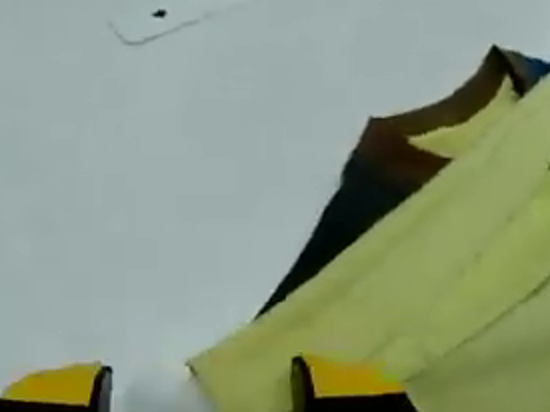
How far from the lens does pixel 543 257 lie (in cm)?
15.8

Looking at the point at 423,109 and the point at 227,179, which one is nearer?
the point at 227,179

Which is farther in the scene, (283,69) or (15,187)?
(283,69)

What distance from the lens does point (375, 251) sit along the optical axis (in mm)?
158

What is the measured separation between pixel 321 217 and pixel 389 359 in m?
0.06

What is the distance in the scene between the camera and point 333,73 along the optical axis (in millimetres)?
231

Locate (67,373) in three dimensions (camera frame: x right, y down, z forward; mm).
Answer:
(-51, 44, 92)

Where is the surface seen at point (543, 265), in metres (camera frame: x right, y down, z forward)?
(0.117, 0.027, 0.156)

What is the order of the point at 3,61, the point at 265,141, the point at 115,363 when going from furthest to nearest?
the point at 3,61 → the point at 265,141 → the point at 115,363

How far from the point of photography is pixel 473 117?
211mm

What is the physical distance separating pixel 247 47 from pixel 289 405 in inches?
7.69

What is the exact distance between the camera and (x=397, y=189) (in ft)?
0.59

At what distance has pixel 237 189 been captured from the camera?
0.601 feet

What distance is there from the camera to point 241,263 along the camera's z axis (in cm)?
16.5

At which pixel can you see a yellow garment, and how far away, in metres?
(511, 275), 0.153 metres

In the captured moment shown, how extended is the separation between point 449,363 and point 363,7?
240mm

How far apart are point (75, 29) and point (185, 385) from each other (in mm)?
239

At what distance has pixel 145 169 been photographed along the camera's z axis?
0.610 ft
